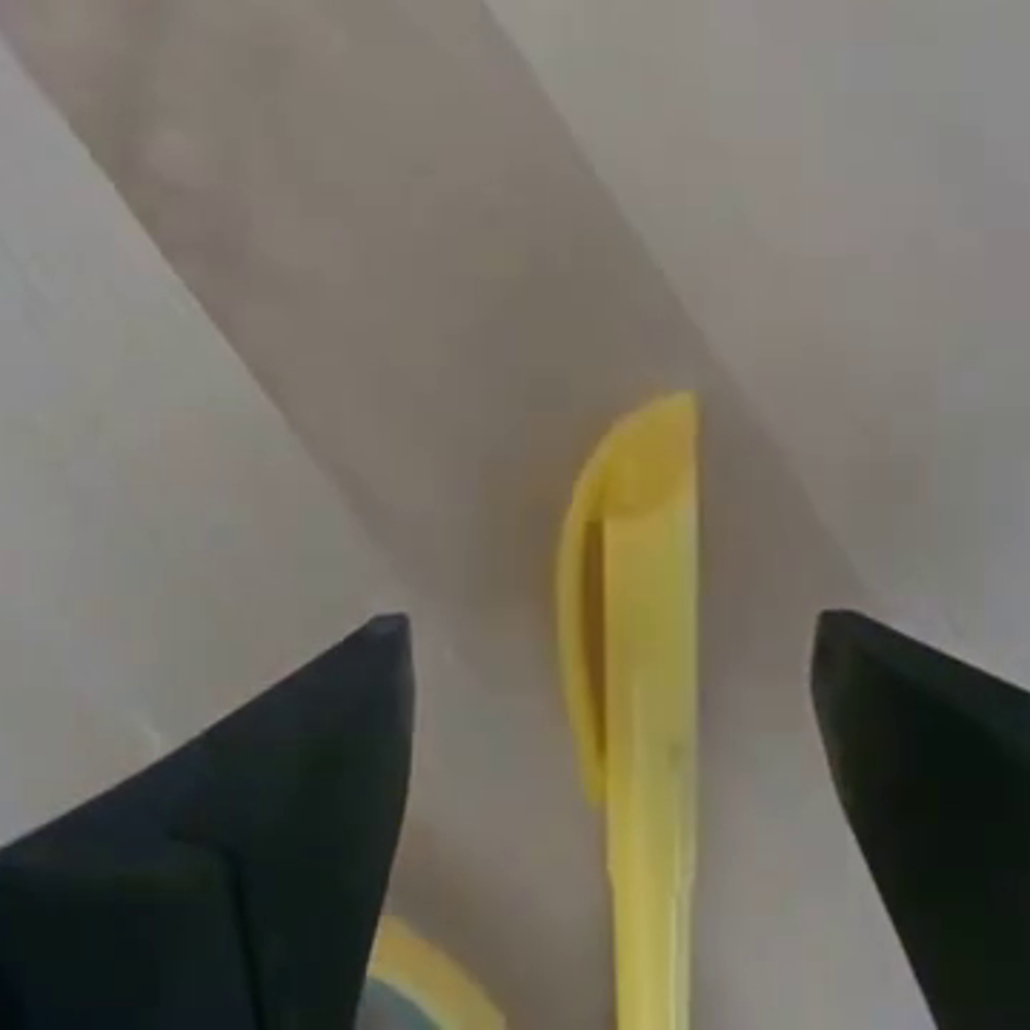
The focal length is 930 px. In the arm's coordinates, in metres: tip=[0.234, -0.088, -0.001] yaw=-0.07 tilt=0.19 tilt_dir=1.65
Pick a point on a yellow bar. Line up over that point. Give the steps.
Yellow bar: at (633, 673)
Going straight down, the gripper lands at: (609, 645)
Error right in the image ≈ 0.003 m
Error up in the image ≈ -0.004 m
Image right, in the arm's axes = (cos(yaw), sin(yaw)) = (cos(-0.07), sin(-0.07)) = (0.998, -0.070)
Image up, in the arm's axes = (-sin(yaw), cos(yaw)) = (0.070, 0.998)
Move = error right · image right + error up · image up = 0.003 · (0.998, -0.070) + (-0.004) · (0.070, 0.998) = (0.003, -0.004) m
New position = tip + move = (0.234, -0.088) + (0.003, -0.004) = (0.237, -0.092) m
Length of the move = √(0.003² + (-0.004)²) = 0.005 m
Lined up before moving (within 0.02 m)? 0.005 < 0.02, so yes
